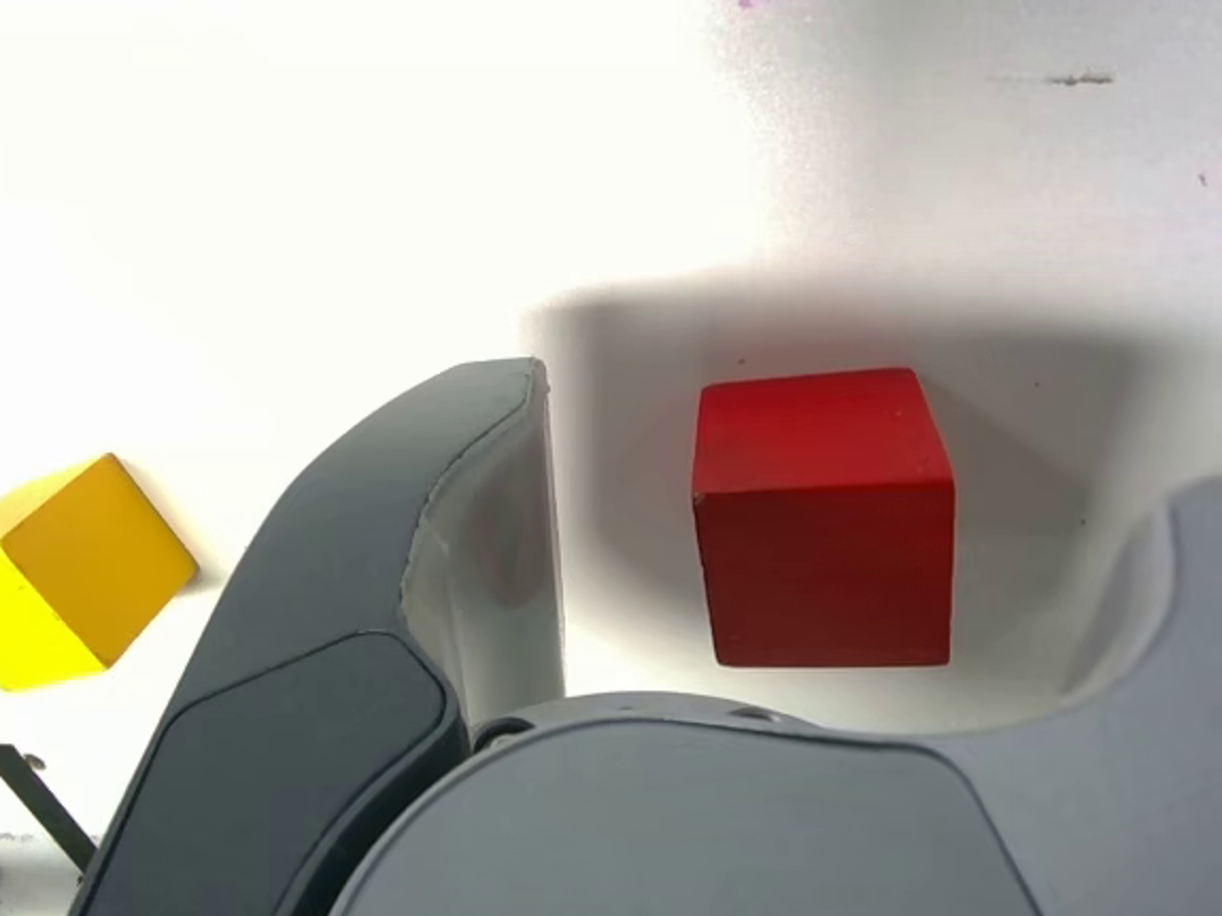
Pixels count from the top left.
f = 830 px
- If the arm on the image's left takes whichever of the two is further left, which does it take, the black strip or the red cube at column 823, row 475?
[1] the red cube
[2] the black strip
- 2
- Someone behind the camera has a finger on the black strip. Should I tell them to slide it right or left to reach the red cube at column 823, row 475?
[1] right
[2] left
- 1
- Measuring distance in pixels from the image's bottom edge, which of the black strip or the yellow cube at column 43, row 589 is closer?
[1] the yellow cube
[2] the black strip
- 2
